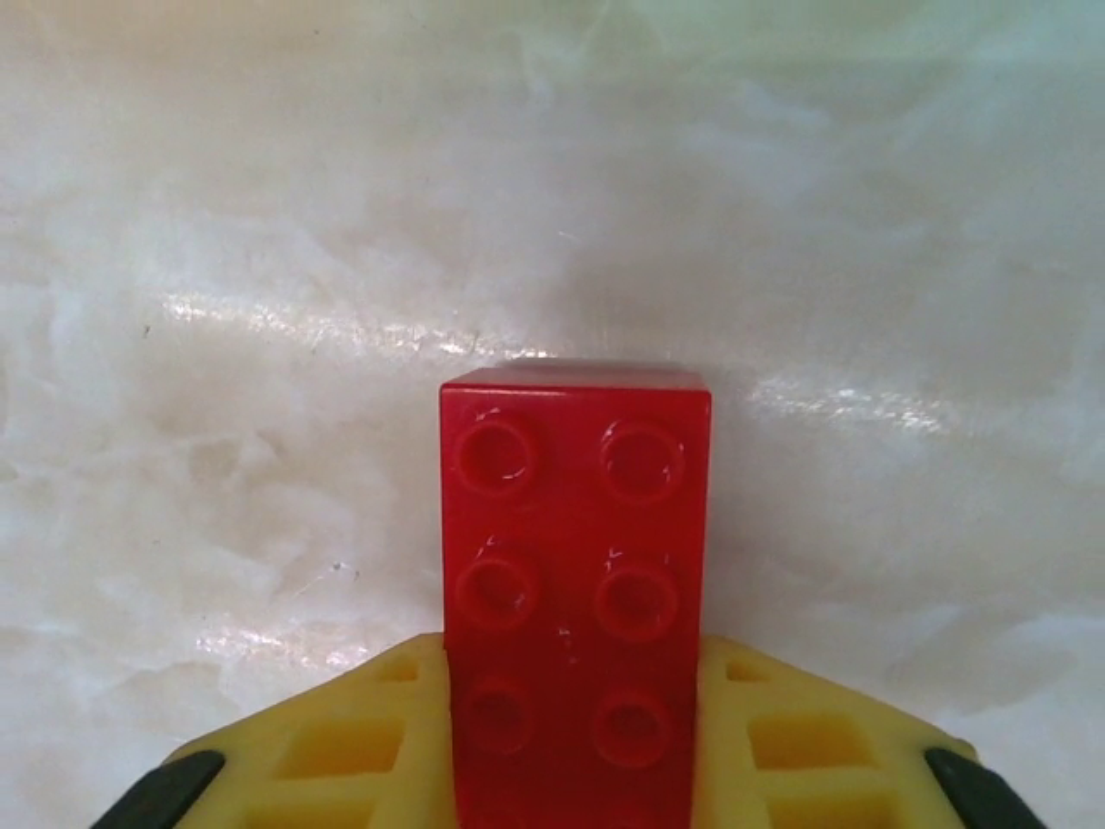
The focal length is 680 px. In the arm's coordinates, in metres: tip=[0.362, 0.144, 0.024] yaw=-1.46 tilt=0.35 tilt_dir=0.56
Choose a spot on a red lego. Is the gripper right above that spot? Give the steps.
Red lego: at (574, 518)
Going straight down, the gripper lands at: (557, 678)
Error right in the picture: about 0.003 m
Error up in the picture: about 0.026 m
Picture right, in the arm's axes = (cos(yaw), sin(yaw)) = (cos(-1.46), sin(-1.46)) = (0.111, -0.994)
Picture up, in the arm's axes = (-sin(yaw), cos(yaw)) = (0.994, 0.111)
Move = error right * picture right + error up * picture up = 0.003 * (0.111, -0.994) + 0.026 * (0.994, 0.111) = (0.026, 0.000) m
New position = tip + move = (0.362, 0.144) + (0.026, 0.000) = (0.388, 0.144) m
Distance to move = sqrt(0.026^2 + 0.000^2) = 0.026 m
Lined up (within 0.02 m)? 0.026 >= 0.02, so no
